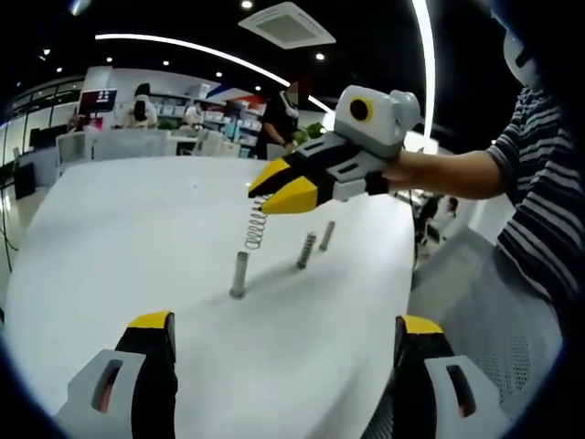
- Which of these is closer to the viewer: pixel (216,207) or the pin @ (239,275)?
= pin @ (239,275)
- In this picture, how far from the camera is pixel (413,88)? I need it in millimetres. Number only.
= 2489
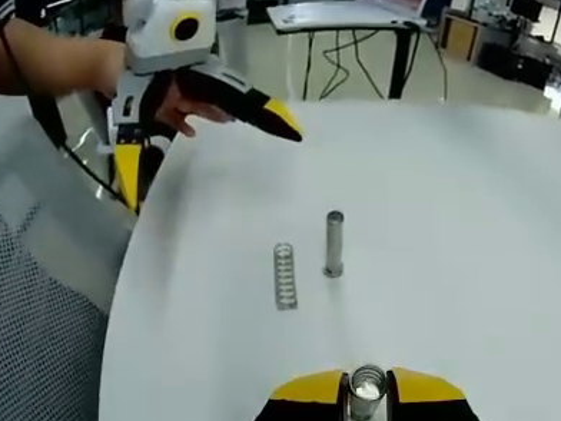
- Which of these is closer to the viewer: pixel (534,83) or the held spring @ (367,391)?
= held spring @ (367,391)
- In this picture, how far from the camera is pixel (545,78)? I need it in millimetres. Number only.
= 3182
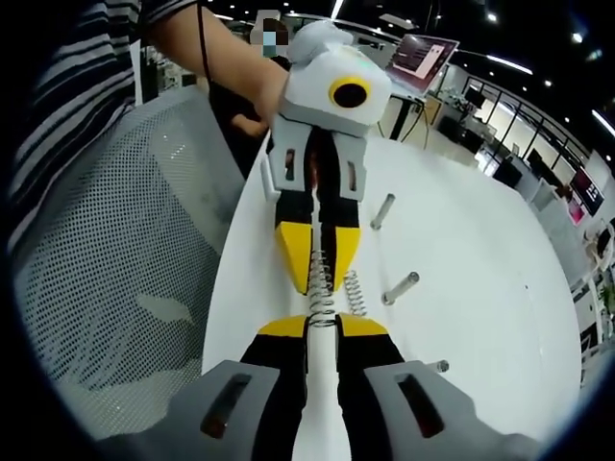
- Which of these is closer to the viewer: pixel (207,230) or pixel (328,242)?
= pixel (328,242)
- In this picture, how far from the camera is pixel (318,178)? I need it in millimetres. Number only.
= 182
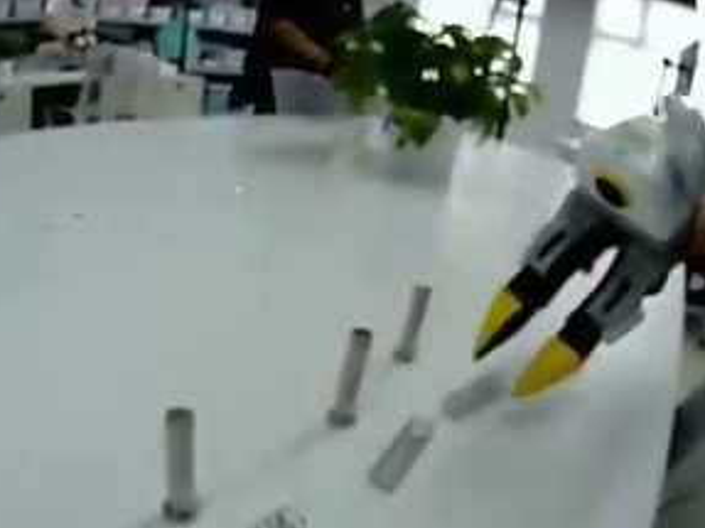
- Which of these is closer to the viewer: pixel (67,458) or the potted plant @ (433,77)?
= pixel (67,458)
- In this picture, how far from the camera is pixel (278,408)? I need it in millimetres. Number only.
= 290
